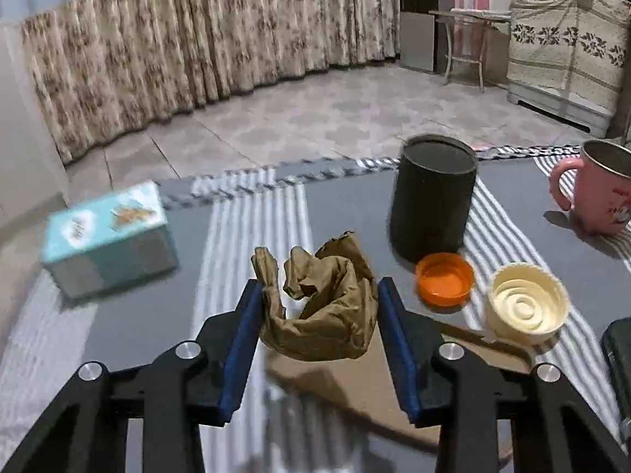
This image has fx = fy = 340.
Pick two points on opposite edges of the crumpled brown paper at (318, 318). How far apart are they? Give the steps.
True size ≈ 4.1 cm
Edges: (312, 253), (323, 362)
Size in the image = sqrt((323 - 312)^2 + (362 - 253)^2) = 110 px
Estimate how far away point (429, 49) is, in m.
2.41
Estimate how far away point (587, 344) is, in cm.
15.3
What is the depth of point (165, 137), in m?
1.78
